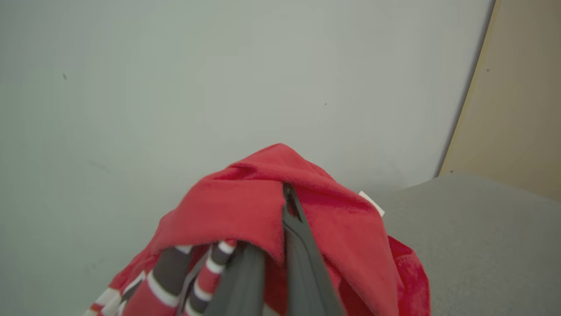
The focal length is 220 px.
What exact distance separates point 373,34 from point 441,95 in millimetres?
408

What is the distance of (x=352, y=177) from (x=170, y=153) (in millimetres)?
535

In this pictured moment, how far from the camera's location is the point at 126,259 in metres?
0.477

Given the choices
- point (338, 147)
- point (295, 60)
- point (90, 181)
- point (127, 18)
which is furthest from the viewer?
point (338, 147)

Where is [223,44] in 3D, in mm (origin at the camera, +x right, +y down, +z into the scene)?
(-105, -253, 405)

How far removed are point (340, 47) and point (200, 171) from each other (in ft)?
1.453

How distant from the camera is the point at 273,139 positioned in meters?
0.524

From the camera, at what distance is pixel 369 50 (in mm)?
546

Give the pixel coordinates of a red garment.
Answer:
(263, 206)

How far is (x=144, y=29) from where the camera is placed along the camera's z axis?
1.134ft

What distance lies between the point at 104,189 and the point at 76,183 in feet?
0.149

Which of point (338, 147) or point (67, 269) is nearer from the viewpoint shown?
point (67, 269)

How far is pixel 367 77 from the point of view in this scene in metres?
0.574

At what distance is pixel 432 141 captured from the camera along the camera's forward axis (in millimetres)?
830

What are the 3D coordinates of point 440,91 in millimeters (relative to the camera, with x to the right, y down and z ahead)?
(576, -299, 734)

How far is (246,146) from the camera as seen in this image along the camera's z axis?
0.505 m

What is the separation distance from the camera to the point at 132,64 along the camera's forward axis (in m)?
0.356

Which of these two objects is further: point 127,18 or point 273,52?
point 273,52
